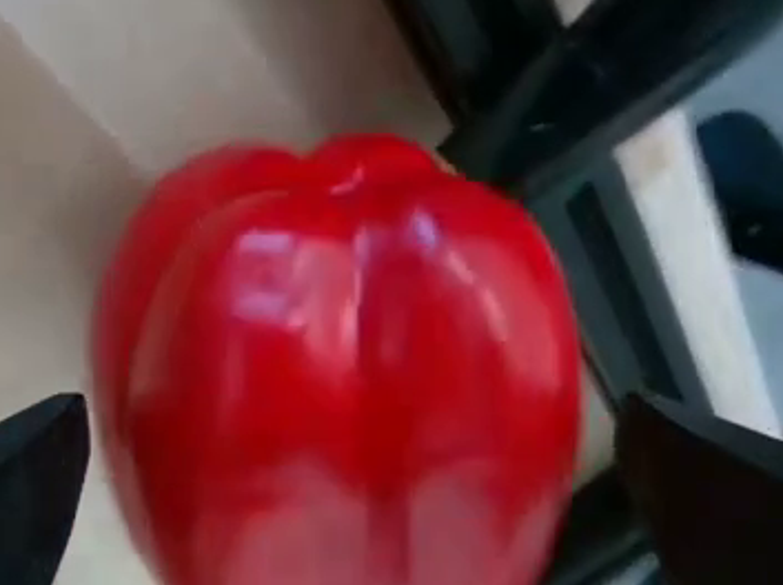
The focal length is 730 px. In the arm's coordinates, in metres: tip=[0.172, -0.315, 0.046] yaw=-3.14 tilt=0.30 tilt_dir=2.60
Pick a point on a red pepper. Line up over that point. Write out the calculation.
Red pepper: at (340, 404)
Going straight down, the gripper lands at: (373, 436)
Error right in the picture ≈ -0.009 m
Error up in the picture ≈ 0.016 m
Picture right, in the arm's axes = (cos(yaw), sin(yaw)) = (cos(-3.14), sin(-3.14)) = (-1.000, -0.002)
Picture up, in the arm's axes = (-sin(yaw), cos(yaw)) = (0.002, -1.000)
Move = error right * picture right + error up * picture up = -0.009 * (-1.000, -0.002) + 0.016 * (0.002, -1.000) = (0.009, -0.016) m
New position = tip + move = (0.172, -0.315) + (0.009, -0.016) = (0.181, -0.331) m
Length of the move = sqrt(0.009^2 + (-0.016)^2) = 0.018 m
Lined up before the move (within 0.02 m)? 0.018 < 0.02, so yes
